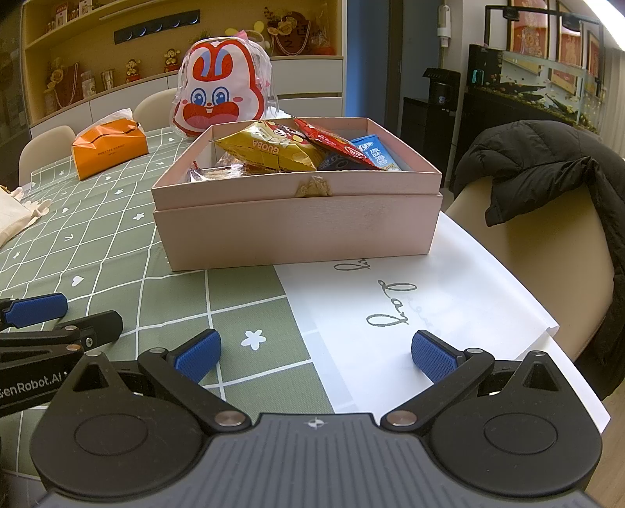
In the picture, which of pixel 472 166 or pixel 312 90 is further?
pixel 312 90

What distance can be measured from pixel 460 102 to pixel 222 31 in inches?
65.83

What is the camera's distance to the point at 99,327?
12.9 cm

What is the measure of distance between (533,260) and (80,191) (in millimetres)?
775

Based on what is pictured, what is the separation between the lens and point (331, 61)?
1.152m

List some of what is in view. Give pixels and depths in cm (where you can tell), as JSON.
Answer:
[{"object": "blue packet", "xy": [377, 154]}, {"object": "orange tissue pack", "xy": [111, 151], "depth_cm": 41.4}, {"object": "rabbit-face bag", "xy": [219, 92], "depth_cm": 44.5}, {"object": "small gold wrapper", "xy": [313, 186], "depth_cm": 17.5}, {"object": "red packet", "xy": [332, 145]}, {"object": "black jacket", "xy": [547, 172], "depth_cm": 34.5}]

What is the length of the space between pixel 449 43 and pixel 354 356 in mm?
2415

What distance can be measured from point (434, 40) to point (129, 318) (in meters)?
2.731

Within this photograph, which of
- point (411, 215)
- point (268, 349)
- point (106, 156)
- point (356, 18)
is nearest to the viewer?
point (268, 349)

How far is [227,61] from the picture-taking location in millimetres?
419

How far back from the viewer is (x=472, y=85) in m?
1.544

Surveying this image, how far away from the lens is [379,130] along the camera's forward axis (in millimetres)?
292

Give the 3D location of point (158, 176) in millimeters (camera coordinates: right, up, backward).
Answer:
(-226, 125, -359)

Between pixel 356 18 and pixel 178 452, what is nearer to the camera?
pixel 178 452

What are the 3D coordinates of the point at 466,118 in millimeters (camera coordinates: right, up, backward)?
(1106, 1073, -1734)

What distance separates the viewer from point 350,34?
2.490m

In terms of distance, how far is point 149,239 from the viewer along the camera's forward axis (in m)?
0.234

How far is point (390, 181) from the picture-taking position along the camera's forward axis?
178mm
